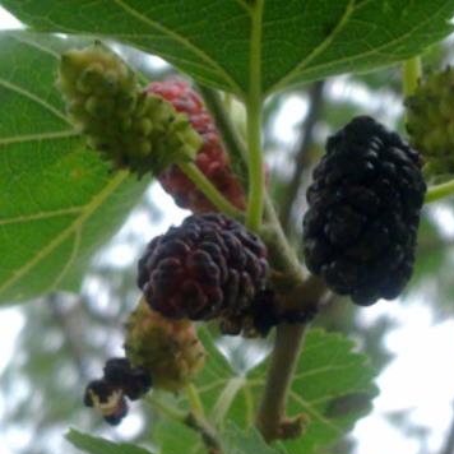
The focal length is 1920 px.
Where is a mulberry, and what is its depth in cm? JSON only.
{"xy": [364, 212], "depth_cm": 22.9}
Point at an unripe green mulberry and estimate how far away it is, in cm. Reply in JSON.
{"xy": [123, 114], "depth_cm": 22.8}
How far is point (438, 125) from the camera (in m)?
0.23
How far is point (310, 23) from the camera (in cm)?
23.9
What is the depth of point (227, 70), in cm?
24.3
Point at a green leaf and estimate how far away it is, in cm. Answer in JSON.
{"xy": [310, 394], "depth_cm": 29.8}
